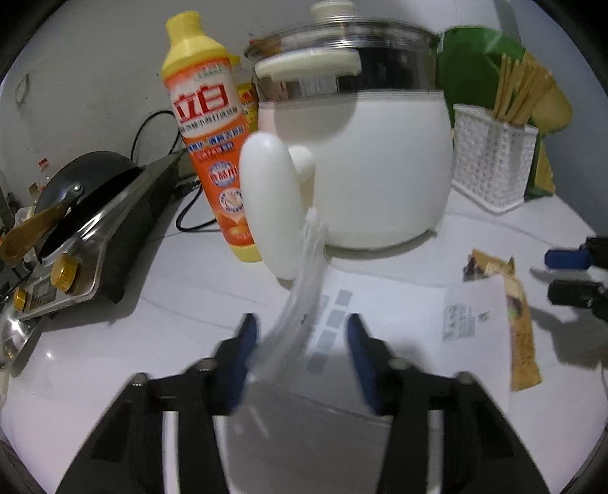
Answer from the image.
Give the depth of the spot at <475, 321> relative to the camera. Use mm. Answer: 118 mm
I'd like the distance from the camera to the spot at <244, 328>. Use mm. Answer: 104 mm
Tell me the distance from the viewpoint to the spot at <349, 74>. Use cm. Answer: 10.1 cm
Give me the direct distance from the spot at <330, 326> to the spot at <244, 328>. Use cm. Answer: 7.7 cm
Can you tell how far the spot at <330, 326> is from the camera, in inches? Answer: 6.4 in
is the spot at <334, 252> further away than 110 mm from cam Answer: yes
